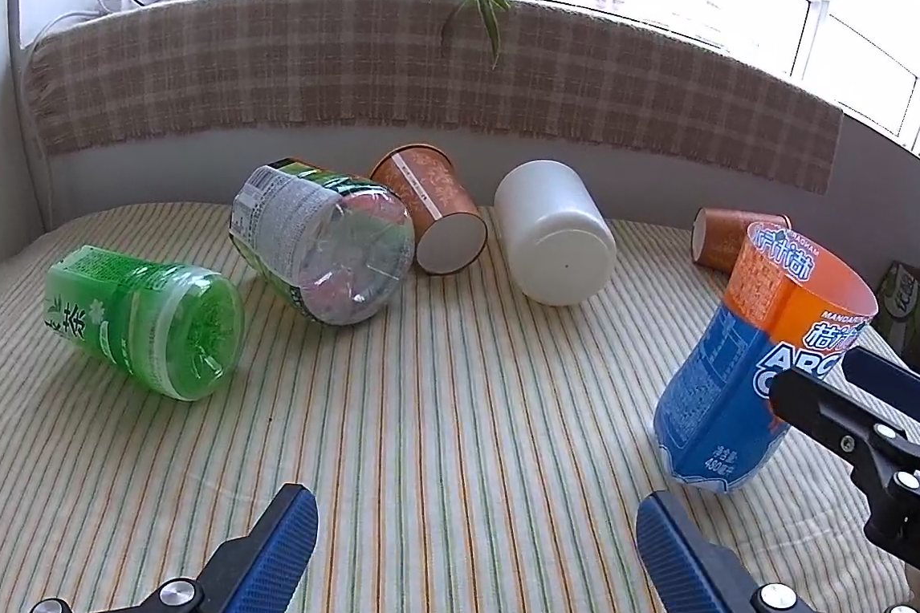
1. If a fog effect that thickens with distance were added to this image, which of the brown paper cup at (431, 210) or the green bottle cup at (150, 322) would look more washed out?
the brown paper cup
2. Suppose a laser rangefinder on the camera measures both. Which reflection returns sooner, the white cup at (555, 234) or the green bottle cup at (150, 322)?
the green bottle cup
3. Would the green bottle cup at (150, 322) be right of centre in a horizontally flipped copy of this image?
yes
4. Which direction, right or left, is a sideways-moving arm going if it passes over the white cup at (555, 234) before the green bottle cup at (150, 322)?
left
